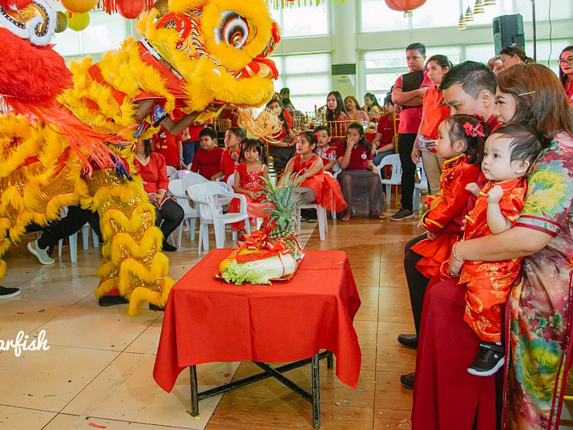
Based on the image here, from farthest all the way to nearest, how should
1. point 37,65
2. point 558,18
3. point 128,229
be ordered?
point 558,18 > point 128,229 > point 37,65

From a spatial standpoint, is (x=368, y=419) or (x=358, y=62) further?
(x=358, y=62)

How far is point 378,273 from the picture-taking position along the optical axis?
4.43 metres

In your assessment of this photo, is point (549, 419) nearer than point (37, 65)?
No

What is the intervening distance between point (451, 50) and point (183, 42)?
44.1ft

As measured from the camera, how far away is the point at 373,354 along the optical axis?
3029mm

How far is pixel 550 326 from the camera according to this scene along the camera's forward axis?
1.98 m

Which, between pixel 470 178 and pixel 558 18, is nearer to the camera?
pixel 470 178

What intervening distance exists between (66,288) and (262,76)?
75.8 inches

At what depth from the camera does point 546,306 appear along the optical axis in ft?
6.49

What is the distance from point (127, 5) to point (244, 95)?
447 centimetres

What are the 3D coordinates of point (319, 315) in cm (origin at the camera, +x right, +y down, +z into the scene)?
(10, 34, 224)

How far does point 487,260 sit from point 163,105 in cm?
190

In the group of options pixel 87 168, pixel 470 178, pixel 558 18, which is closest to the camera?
pixel 470 178

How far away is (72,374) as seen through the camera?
2.72 meters

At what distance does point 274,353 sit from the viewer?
88.7 inches

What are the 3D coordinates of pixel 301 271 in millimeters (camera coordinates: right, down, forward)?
(48, 212, 2493)

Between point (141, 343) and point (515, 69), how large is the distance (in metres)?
2.04

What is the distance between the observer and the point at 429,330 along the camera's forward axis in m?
2.06

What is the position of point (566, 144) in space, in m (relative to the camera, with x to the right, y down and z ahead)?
(0.80, -0.21, 1.97)

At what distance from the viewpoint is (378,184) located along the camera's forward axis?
6604mm

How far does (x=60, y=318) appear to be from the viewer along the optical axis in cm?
343

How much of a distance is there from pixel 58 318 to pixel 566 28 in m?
14.8
